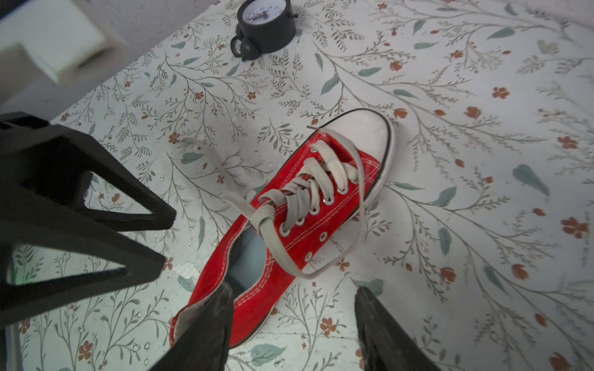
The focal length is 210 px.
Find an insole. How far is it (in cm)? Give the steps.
Location: (248, 250)
Endpoints: (229, 259), (264, 267)
Span in pixels = √((264 − 229)² + (267 − 259)²) = 36 px
Real span ≈ 2.7 cm
Distance = focal length × real span / span in pixels = 210 × 2.7 / 36 = 15.8 cm
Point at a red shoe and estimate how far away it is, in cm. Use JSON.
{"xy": [347, 152], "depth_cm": 18.6}
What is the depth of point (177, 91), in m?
0.341
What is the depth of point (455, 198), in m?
0.199
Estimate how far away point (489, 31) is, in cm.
26.9
